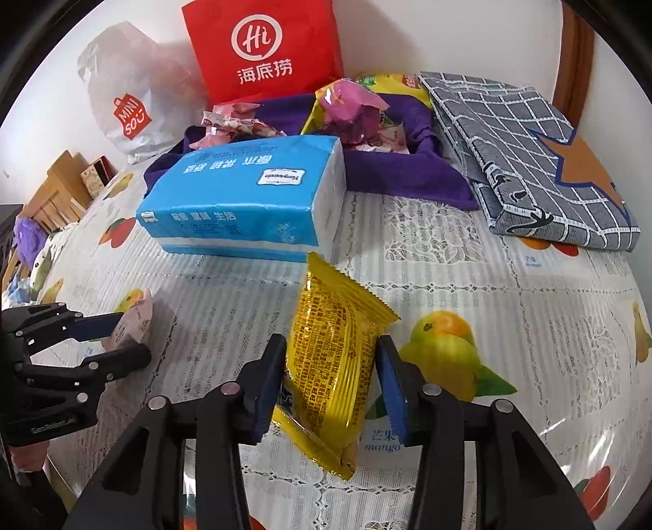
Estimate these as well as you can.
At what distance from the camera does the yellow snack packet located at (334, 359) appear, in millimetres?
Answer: 91mm
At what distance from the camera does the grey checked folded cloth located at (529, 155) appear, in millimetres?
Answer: 200mm
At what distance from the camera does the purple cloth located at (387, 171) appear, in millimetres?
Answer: 187mm
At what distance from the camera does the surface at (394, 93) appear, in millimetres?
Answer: 287mm
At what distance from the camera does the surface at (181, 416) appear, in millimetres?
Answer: 62mm
